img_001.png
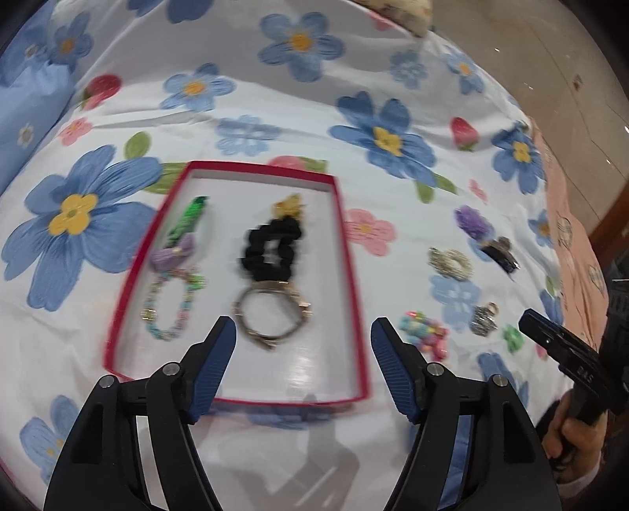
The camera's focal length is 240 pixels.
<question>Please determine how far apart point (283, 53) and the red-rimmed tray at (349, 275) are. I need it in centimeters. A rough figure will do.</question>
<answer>45</answer>
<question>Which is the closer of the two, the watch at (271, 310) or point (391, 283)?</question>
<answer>watch at (271, 310)</answer>
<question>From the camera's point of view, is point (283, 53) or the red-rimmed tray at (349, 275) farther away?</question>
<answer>point (283, 53)</answer>
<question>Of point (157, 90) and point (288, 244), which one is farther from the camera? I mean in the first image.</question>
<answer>point (157, 90)</answer>
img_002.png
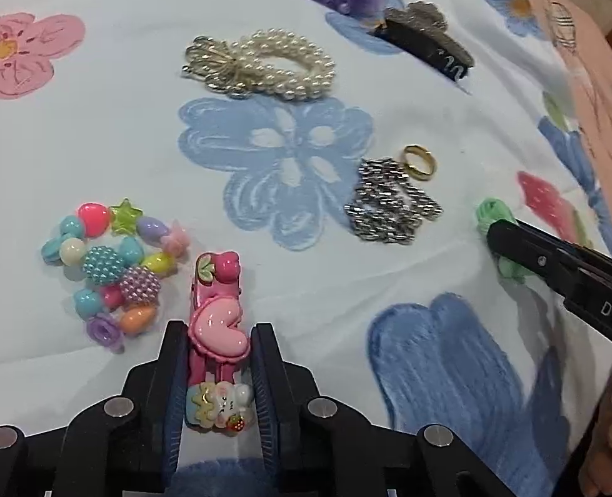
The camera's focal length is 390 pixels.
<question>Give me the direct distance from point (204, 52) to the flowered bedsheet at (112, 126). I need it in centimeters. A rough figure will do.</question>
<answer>8</answer>
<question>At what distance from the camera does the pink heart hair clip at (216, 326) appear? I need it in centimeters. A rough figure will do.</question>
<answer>11</answer>
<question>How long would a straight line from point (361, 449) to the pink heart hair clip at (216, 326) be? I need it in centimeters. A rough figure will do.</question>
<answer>6</answer>
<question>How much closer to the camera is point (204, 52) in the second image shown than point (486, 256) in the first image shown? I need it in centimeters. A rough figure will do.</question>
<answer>17</answer>
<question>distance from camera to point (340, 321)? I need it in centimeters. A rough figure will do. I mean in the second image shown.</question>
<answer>15</answer>
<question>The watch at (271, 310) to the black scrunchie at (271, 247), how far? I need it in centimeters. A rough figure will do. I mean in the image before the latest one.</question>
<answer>6</answer>
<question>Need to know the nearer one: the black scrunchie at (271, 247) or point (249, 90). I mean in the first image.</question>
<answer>black scrunchie at (271, 247)</answer>
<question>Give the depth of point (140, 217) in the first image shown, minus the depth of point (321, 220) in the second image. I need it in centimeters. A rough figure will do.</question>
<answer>7</answer>
